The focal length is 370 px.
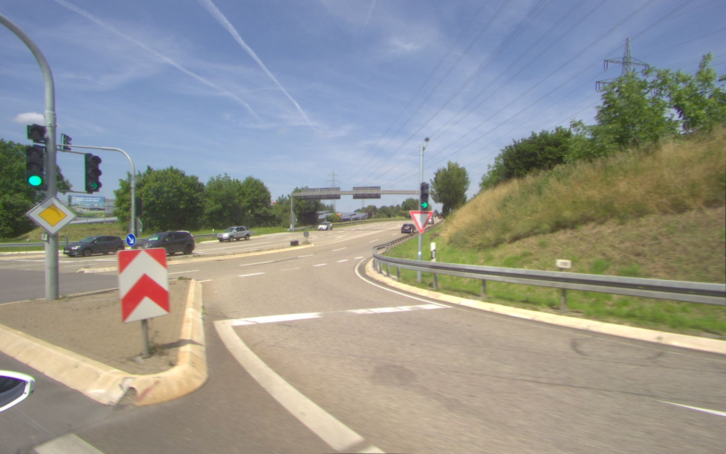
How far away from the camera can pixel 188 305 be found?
7.50 meters

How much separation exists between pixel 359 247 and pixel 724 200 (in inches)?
1056

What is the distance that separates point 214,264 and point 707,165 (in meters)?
19.9

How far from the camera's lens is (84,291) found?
10318 mm

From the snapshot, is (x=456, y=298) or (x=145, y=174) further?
(x=145, y=174)

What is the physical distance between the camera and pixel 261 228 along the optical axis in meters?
64.6

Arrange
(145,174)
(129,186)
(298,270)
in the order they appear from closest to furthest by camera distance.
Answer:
(298,270) → (129,186) → (145,174)

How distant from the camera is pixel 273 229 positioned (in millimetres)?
63702

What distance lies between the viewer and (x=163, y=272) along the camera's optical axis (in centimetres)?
425

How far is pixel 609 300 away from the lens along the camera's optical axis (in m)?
8.31

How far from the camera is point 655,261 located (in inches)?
348

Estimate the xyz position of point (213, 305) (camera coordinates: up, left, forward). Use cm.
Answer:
(-154, 333, 827)

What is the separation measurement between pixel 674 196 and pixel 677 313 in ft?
14.6

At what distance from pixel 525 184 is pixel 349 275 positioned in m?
12.0

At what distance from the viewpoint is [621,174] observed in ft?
44.4

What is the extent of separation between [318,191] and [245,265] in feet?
161

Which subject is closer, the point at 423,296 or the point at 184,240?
the point at 423,296

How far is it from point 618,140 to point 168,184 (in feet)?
170

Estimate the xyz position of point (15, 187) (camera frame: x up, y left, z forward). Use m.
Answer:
(5.84, 45.84, 48.94)

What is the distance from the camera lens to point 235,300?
9080mm

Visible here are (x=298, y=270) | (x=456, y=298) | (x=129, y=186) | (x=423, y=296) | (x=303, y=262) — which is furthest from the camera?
(x=129, y=186)

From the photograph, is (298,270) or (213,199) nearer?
(298,270)

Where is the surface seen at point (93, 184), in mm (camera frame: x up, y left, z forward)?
(1098, 6171, 8477)
